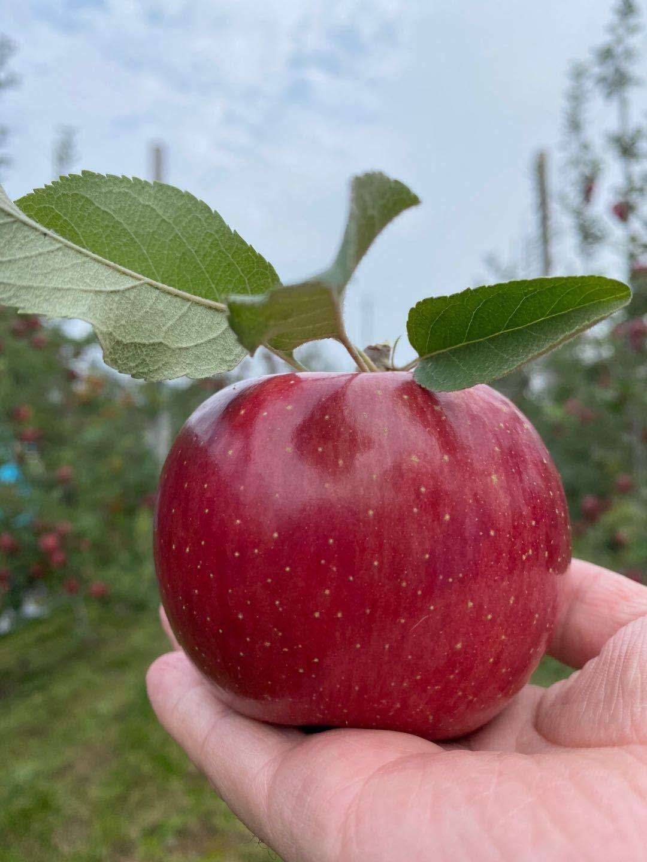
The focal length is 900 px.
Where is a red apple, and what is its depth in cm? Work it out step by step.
Position in the image: (362, 551)
Endpoints: (158, 513), (555, 585)
Apparent size = sqrt((555 - 158)^2 + (585 - 513)^2) = 403 px
Real size ≈ 8.2 cm
Depth = focal length * real size / apparent size = 900 * 8.2 / 403 = 18.3 cm
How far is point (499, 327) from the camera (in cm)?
18.1
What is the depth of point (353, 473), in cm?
17.7
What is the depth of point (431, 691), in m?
0.186
